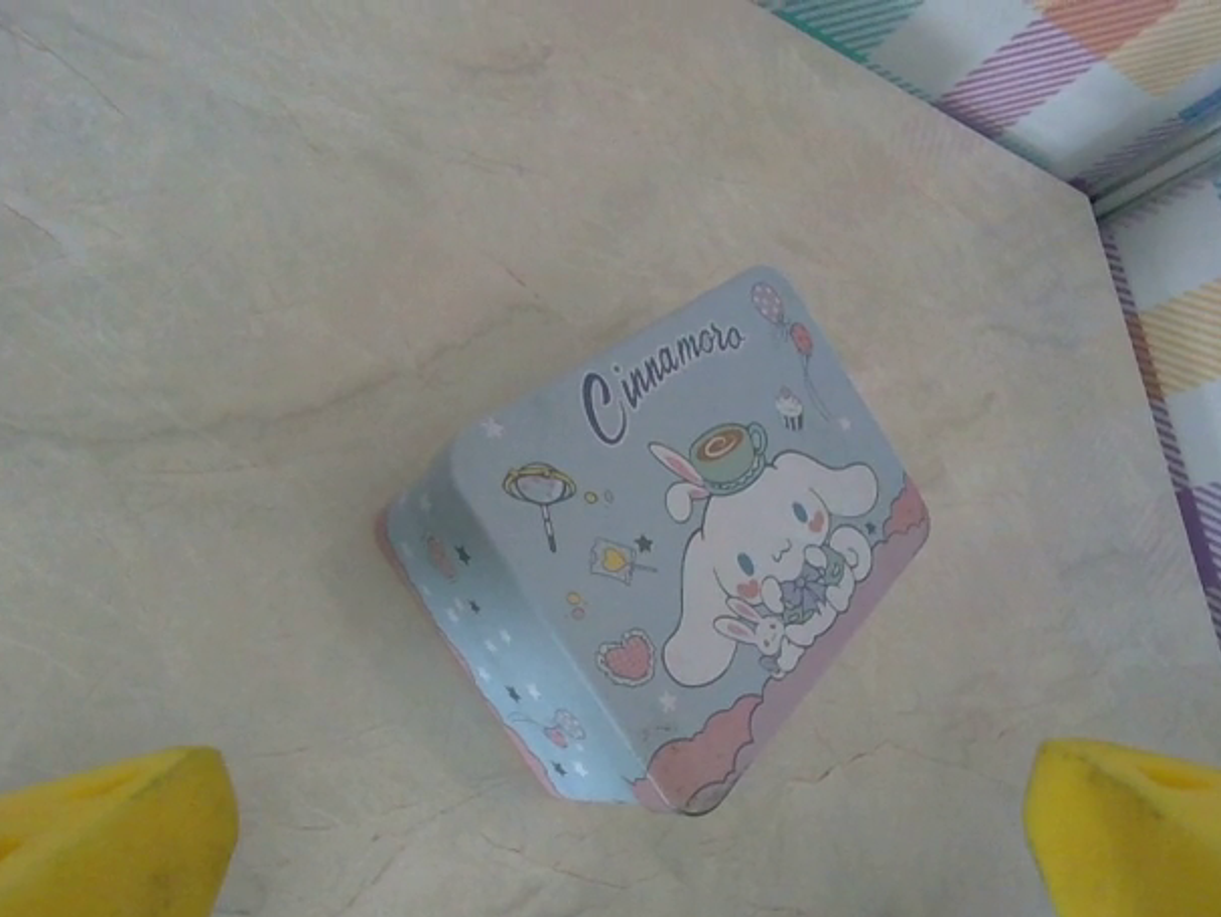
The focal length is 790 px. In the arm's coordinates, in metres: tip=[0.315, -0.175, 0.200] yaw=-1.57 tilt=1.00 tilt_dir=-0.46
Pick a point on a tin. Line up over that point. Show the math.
Tin: at (673, 545)
Spot straight below the gripper: (278, 808)
Error right in the picture ≈ 0.087 m
Error up in the picture ≈ 0.075 m
Picture right, in the arm's axes = (cos(yaw), sin(yaw)) = (cos(-1.57), sin(-1.57)) = (0.001, -1.000)
Picture up, in the arm's axes = (-sin(yaw), cos(yaw)) = (1.000, 0.001)
Move = error right * picture right + error up * picture up = 0.087 * (0.001, -1.000) + 0.075 * (1.000, 0.001) = (0.075, -0.087) m
Goal = tip + move = (0.315, -0.175) + (0.075, -0.087) = (0.390, -0.262) m
Length of the move = sqrt(0.075^2 + (-0.087)^2) = 0.115 m
Already lined up (within 0.02 m)? 0.115 >= 0.02, so no
